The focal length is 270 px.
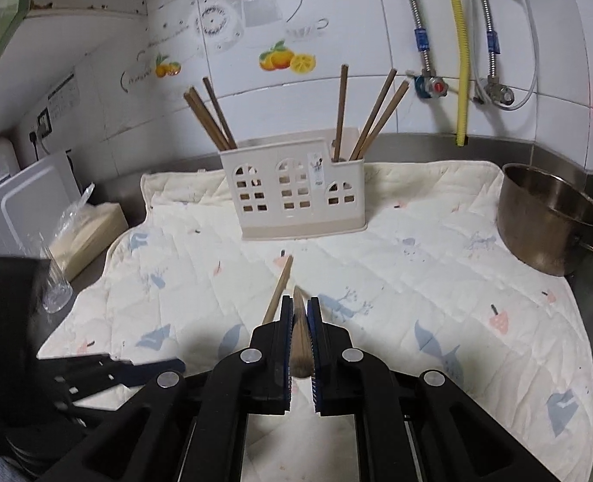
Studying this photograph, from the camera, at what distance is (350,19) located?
0.326 metres

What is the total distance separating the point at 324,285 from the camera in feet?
0.979

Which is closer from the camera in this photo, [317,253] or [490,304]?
[490,304]

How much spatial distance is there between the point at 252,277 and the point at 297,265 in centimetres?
5.9

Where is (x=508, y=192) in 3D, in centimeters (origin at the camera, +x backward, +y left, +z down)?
(-26.2, -27.7, -6.2)

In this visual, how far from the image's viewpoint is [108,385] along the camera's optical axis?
0.443 ft

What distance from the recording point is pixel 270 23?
349 millimetres

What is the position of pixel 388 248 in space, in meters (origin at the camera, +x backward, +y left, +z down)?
(-0.335, -0.121, 0.011)

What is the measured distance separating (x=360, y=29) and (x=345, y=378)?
48.8cm

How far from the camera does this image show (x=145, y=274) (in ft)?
1.198

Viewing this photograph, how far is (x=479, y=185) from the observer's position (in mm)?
396

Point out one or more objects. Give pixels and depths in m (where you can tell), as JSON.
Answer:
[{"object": "cream utensil holder", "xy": [297, 193], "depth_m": 0.355}, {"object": "tissue box", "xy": [86, 229], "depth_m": 0.457}, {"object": "steel pot", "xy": [550, 221]}, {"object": "white appliance", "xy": [25, 208]}, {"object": "glass", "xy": [55, 290]}]

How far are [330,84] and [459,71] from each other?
0.243m

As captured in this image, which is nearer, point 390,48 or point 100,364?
point 100,364

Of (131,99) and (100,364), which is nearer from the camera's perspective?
(100,364)

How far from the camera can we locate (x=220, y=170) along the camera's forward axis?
47.5 centimetres

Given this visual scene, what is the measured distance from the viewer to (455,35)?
0.297 meters

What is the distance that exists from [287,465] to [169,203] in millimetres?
526
